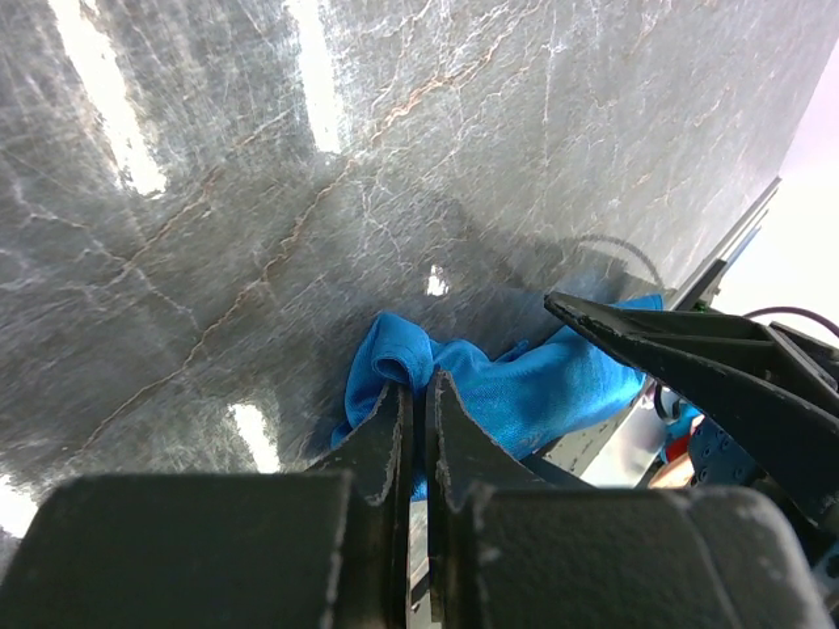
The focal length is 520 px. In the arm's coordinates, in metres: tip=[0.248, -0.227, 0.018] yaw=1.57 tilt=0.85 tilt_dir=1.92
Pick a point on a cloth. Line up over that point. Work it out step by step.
Cloth: at (540, 393)
Going straight down, the gripper lands at: (386, 358)
Offset right in the image ≈ 0.056 m
Offset up in the image ≈ -0.039 m
Image right, in the arm's axes = (cos(yaw), sin(yaw)) = (cos(1.57), sin(1.57)) = (0.001, 1.000)
Image up, in the arm's axes = (-sin(yaw), cos(yaw)) = (-1.000, 0.001)
Move = offset right × image right + offset up × image up = 0.056 × (0.001, 1.000) + (-0.039) × (-1.000, 0.001) = (0.039, 0.056) m
Target = tip + move = (0.248, -0.227) + (0.039, 0.056) = (0.287, -0.171) m
Length of the move = √(0.039² + 0.056²) = 0.068 m
Already lined up (within 0.02 m)? 0.068 ≥ 0.02, so no
